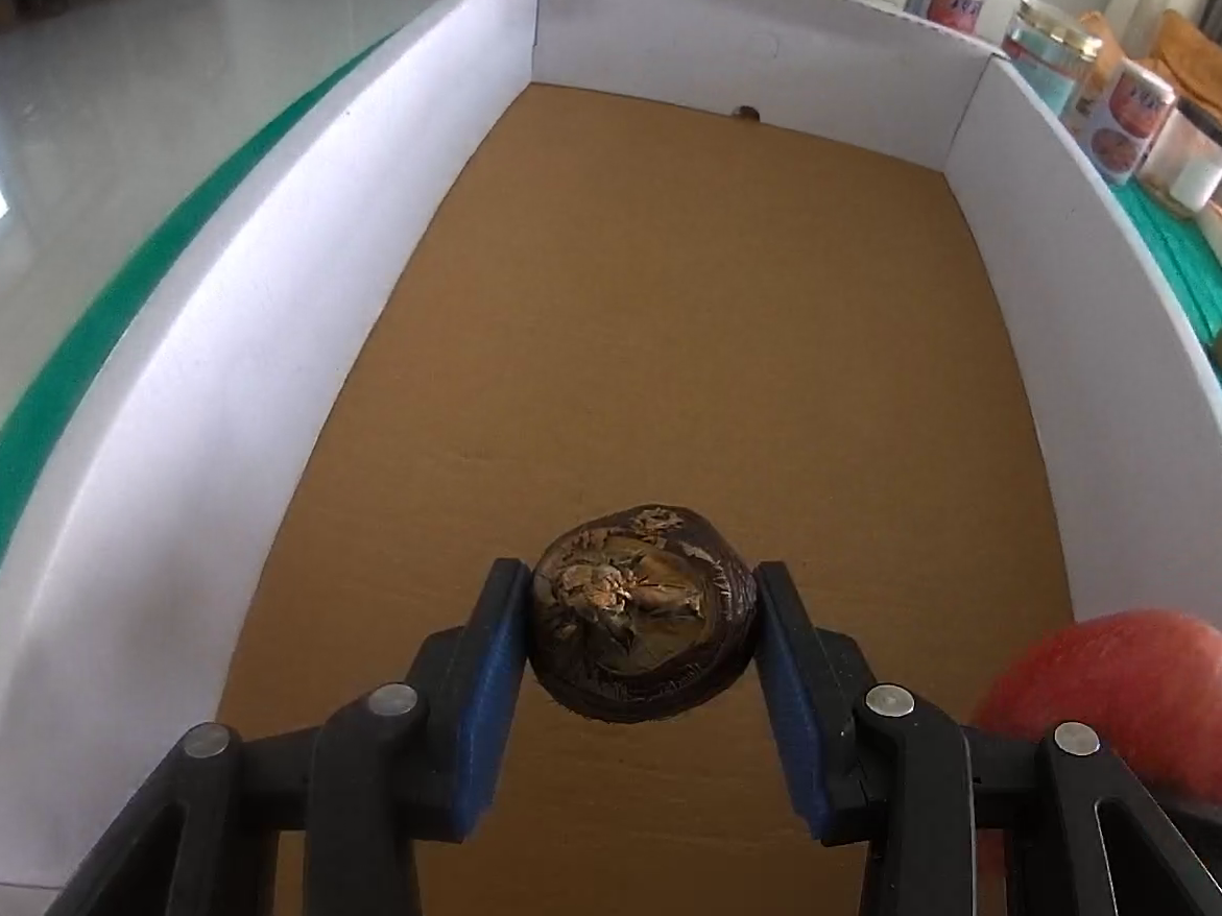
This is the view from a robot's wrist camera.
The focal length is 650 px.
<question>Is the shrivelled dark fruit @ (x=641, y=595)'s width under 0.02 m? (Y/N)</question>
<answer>N</answer>
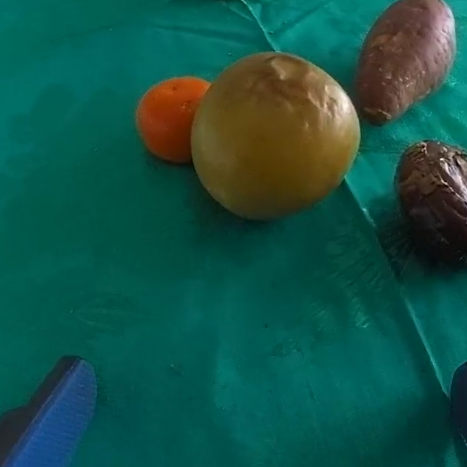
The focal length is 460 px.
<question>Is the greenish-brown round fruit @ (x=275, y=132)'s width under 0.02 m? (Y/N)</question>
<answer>N</answer>
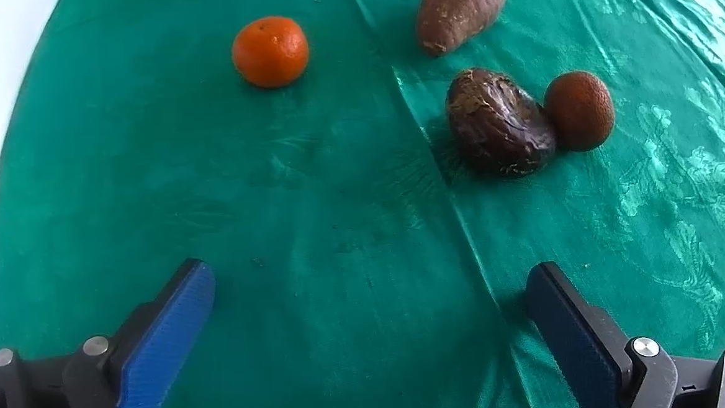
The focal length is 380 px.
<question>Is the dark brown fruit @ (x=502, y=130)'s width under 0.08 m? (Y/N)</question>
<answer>Y</answer>
